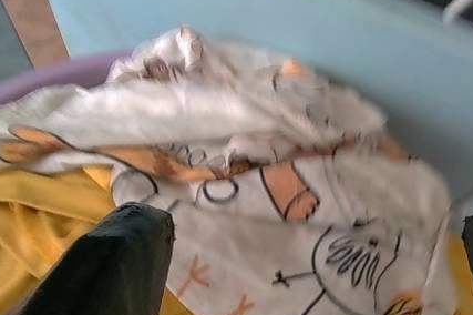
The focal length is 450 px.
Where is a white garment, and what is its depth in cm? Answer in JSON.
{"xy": [326, 270], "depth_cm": 16.6}
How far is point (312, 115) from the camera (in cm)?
21.4
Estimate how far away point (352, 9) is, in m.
0.26
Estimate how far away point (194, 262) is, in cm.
15.5
